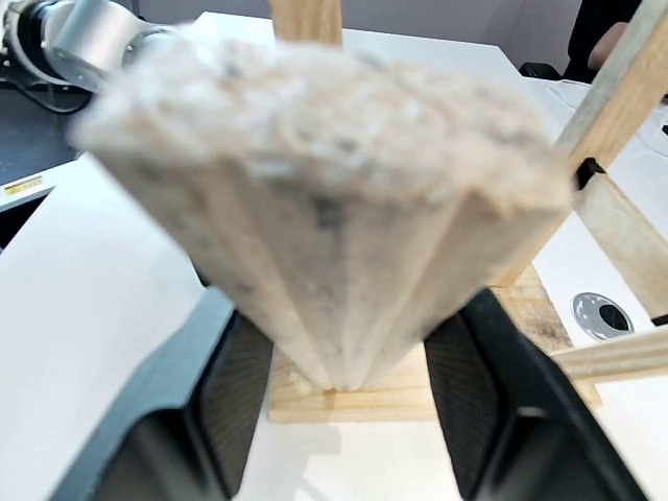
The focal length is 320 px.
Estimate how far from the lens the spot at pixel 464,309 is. Looking through the camera, the spot at pixel 464,309 is about 67 mm away.
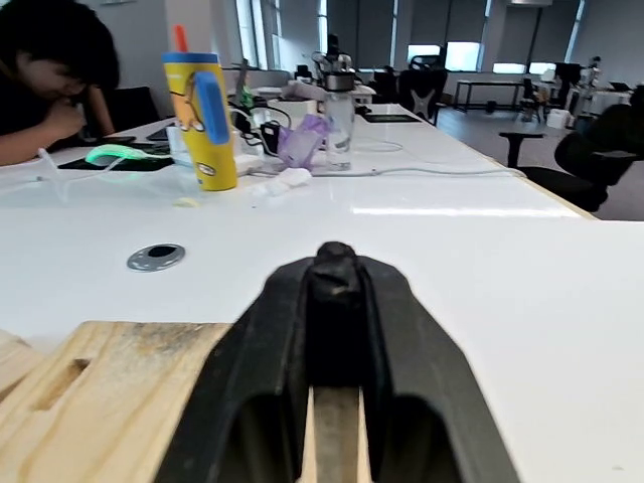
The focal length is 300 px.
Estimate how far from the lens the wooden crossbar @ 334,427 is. Looking through the camera, the wooden crossbar @ 334,427 is about 83 mm away.
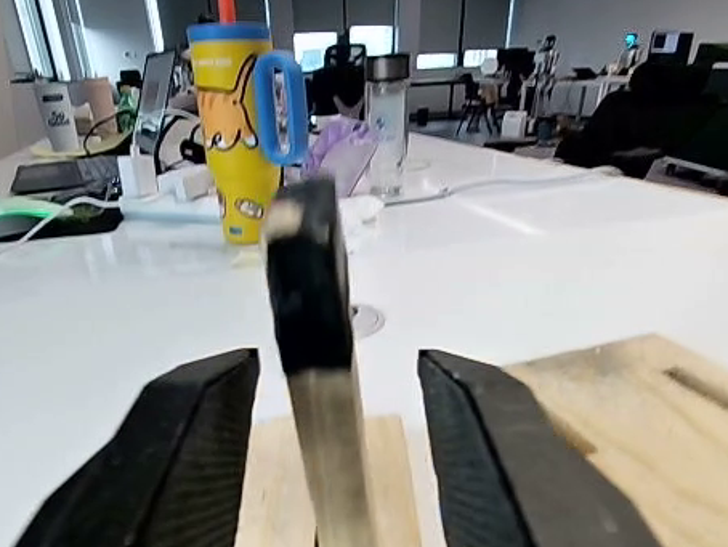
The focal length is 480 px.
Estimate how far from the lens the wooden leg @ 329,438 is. Looking through the camera, the wooden leg @ 329,438 is about 79 mm away.
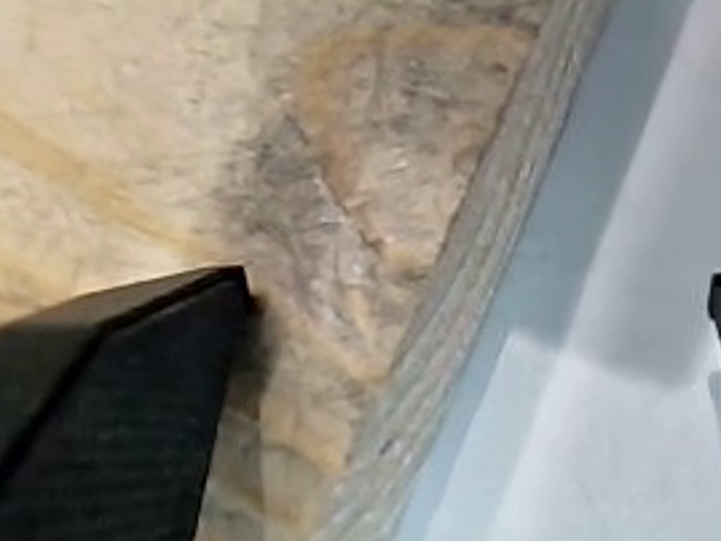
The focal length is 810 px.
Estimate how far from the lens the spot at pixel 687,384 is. Looking through the camera, the spot at pixel 687,384 is about 111 mm away.
